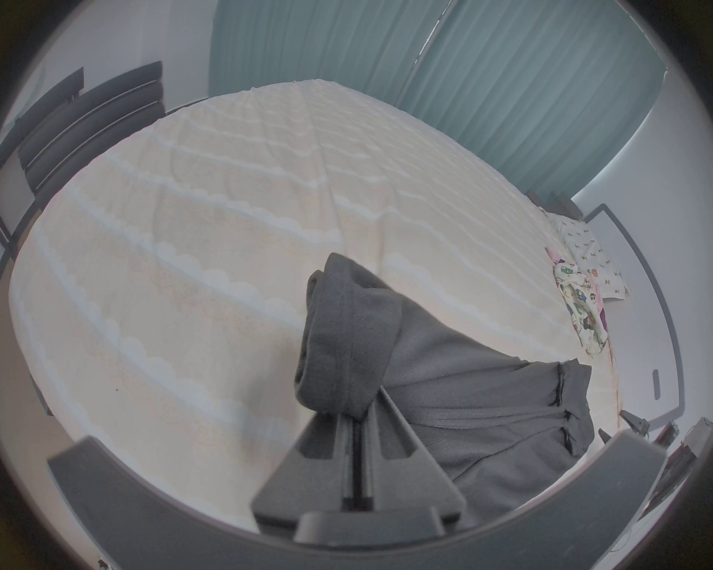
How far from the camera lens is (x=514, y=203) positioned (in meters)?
0.63

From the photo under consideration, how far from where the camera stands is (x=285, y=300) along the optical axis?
5.41 inches

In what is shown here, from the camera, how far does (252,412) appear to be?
0.10 meters

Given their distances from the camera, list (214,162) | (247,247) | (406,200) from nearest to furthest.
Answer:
(247,247) < (214,162) < (406,200)

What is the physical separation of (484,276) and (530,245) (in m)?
0.39

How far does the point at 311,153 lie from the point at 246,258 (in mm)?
198

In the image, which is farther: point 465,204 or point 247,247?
point 465,204

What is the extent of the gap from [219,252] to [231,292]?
0.130 feet

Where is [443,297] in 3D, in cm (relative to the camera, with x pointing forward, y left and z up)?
(19.8, -9.5, -1.4)

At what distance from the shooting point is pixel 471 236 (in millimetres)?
295

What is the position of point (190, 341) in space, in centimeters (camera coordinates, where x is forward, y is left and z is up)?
(10.2, 11.0, -3.8)

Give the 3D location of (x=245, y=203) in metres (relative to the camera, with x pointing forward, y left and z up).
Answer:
(0.166, 0.108, 0.080)

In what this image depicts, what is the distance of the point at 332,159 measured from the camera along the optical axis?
25.5 centimetres

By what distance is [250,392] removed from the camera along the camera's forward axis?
103 millimetres

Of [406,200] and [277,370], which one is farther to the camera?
[406,200]

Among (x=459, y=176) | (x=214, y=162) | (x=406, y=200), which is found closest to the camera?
(x=214, y=162)

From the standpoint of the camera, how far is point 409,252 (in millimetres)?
211

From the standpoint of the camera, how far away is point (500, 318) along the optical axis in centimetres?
22.2

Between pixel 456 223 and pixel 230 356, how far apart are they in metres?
0.35

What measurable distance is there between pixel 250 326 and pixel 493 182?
973 mm

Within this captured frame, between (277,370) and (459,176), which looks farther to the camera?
(459,176)

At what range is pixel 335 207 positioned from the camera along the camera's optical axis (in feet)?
0.66

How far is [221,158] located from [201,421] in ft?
0.92
